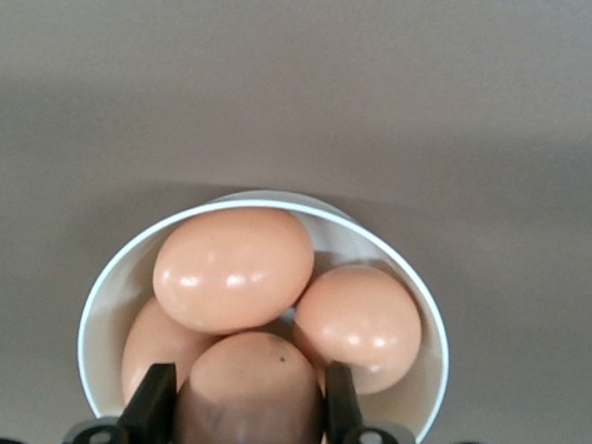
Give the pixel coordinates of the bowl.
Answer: column 105, row 309
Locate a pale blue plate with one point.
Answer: Not visible
